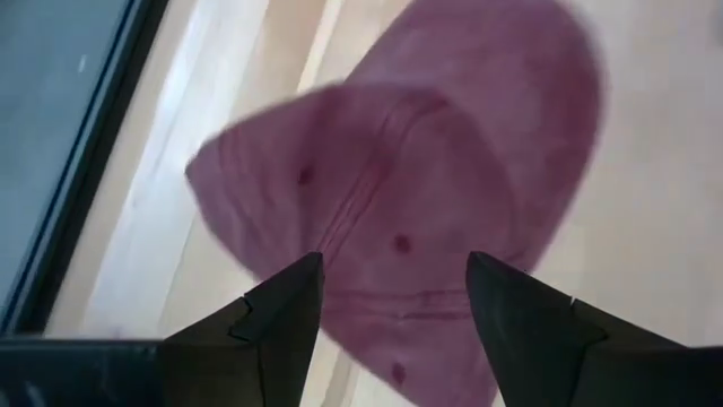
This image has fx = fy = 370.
**Is the maroon hat located at the right of the gripper, in this picture?**
yes

**Say the depth of the maroon hat.**
approximately 0.198 metres

